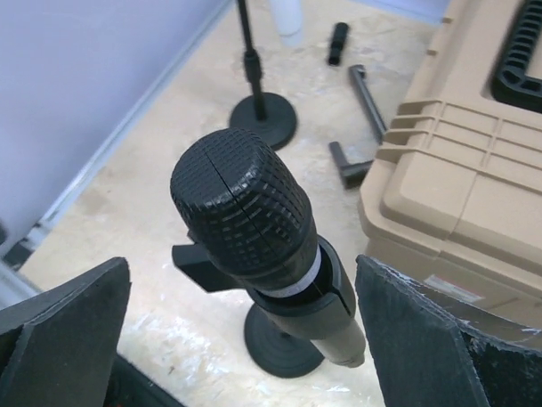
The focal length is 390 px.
Splitting the image down the middle, would the left piece hold more or less of the tan hard plastic case at column 487, row 191 than the right piece? Return JSON. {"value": "less"}
Nudging the tan hard plastic case at column 487, row 191 so it sits nearer the image's vertical centre line means moving it which way, right or left? Return JSON. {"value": "left"}
